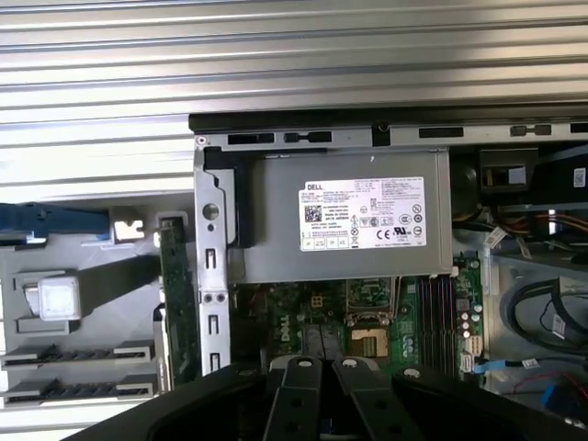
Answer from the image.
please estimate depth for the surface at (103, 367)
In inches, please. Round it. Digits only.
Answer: 15
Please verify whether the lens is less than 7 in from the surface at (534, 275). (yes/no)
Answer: No.
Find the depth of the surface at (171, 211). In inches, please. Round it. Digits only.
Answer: 15
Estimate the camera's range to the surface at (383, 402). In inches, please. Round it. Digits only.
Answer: 3
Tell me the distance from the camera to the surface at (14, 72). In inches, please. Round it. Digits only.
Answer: 15
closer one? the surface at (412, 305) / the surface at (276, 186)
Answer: surface at (276, 186)
